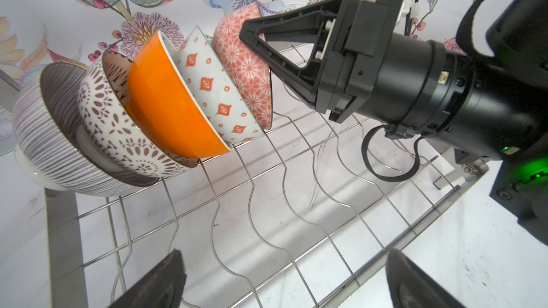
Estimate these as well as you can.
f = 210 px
Trimming one side off the image so that the part of the orange bowl at (x=167, y=106) is cut out, which side goes, the left or right? Left.
In a vertically flipped version of this photo, is the orange bowl at (x=167, y=106) on the left or right? Left.
